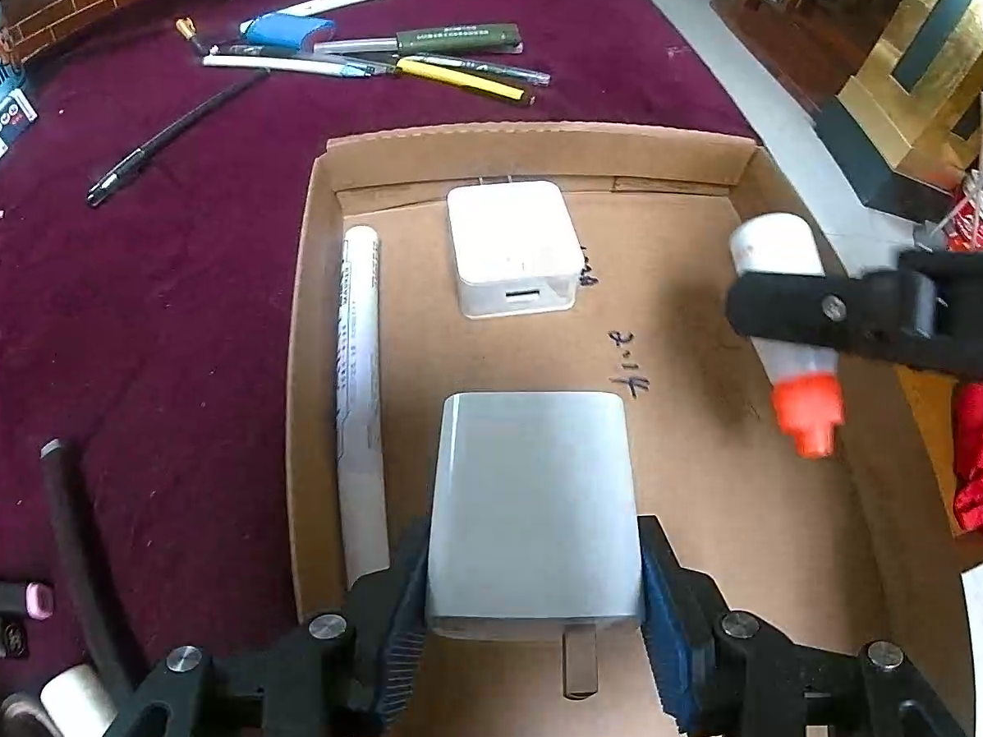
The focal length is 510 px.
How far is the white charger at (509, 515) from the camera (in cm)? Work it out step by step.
Actual span ≈ 4.3 cm
Opposite edges: (431, 515), (636, 515)
Span in the image = 636 − 431 = 205 px
Depth = focal length × actual span / span in the image = 510 × 4.3 / 205 = 10.7 cm
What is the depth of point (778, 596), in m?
0.158
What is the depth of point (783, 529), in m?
0.169
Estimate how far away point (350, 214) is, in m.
0.203
